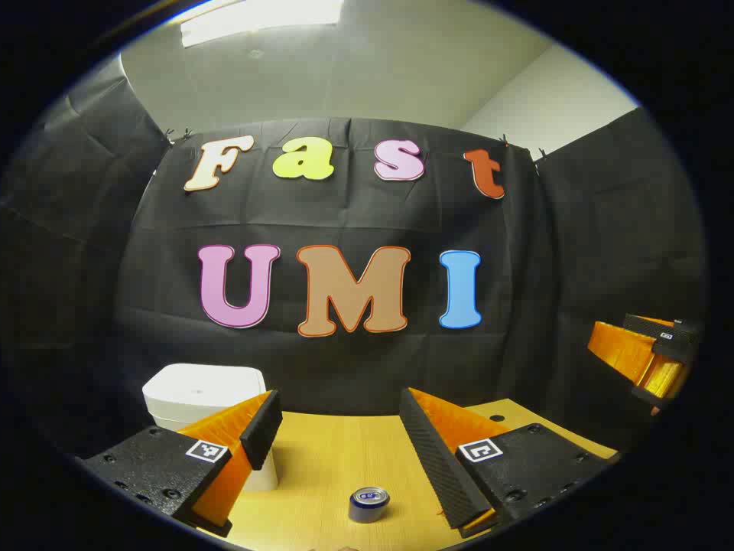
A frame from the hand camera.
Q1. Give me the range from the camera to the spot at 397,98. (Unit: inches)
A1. 57.3

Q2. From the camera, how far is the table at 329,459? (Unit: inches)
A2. 16.5

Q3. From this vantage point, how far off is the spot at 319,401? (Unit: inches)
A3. 26.1

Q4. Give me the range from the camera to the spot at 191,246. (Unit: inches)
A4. 26.2

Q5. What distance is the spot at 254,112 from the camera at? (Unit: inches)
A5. 59.4

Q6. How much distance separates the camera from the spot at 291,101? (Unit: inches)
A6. 57.6

